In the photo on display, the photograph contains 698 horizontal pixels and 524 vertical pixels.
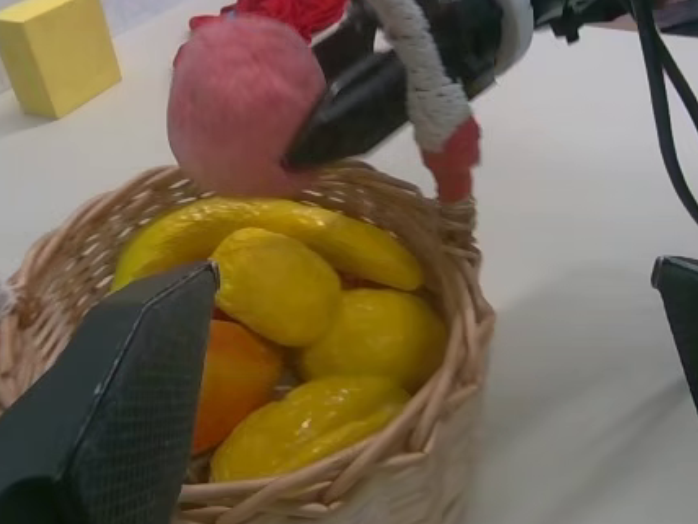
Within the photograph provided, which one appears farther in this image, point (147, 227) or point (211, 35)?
point (147, 227)

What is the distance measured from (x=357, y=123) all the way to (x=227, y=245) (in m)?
0.090

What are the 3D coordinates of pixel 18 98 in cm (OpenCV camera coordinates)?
(-33.0, -16.3, 63.7)

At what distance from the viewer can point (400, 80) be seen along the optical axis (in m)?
0.233

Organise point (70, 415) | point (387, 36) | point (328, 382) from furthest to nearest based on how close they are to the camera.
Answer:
point (328, 382), point (387, 36), point (70, 415)

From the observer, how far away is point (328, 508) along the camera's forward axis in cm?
19.2

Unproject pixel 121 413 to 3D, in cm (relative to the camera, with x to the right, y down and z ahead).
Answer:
(-2.3, 1.5, 6.6)

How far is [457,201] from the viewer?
0.259 m

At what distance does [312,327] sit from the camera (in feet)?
0.933

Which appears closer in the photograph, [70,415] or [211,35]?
[70,415]

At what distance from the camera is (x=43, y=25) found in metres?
0.593

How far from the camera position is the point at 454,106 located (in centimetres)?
21.6

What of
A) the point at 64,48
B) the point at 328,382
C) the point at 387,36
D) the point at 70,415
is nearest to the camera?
the point at 70,415

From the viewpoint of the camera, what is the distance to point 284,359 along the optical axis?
0.976 ft

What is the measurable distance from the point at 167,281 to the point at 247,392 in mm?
193

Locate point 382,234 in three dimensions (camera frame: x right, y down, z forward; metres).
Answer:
(0.016, -0.014, 0.314)

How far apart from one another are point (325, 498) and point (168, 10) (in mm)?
759

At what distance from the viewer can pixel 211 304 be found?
0.321 ft

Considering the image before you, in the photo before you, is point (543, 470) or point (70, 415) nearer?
point (70, 415)

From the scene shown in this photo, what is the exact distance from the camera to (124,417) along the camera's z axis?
67 millimetres

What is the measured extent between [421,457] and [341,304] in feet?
0.337

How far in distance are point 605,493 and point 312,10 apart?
2.044ft

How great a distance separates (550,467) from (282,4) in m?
0.648
